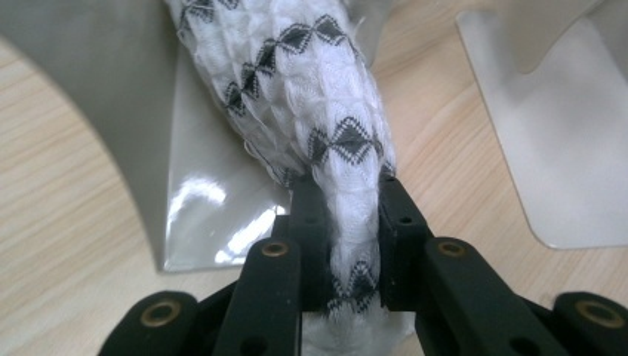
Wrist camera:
line length the patterned cloth at <326, 111> to the point at <105, 92> = 0.06 meters
the point at <439, 212> distance from viewpoint = 0.13 meters
point-to-point distance the point at <65, 134>–the point at <25, 214> = 0.03 meters
closer: the patterned cloth at <326, 111> or the point at <25, 214> = The patterned cloth at <326, 111>
the point at <328, 146> depth estimate = 0.08 meters
